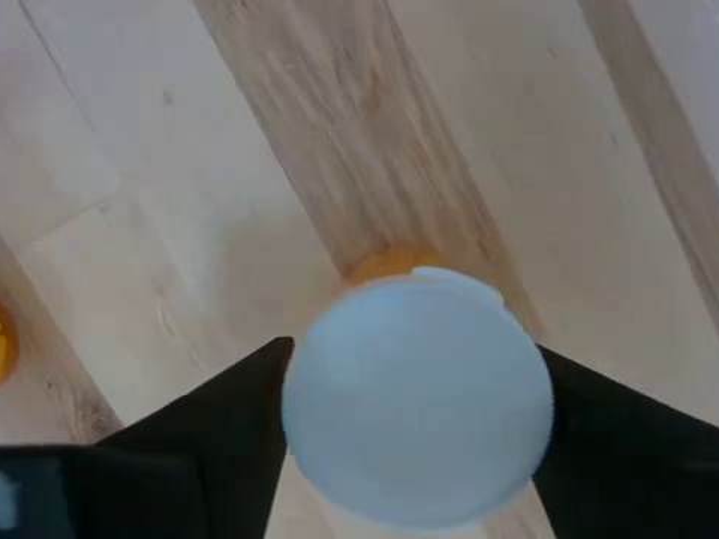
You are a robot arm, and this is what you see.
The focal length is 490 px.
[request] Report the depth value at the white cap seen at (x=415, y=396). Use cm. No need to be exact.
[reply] 8 cm, roughly.
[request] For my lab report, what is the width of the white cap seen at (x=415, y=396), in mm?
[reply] Just about 44 mm.
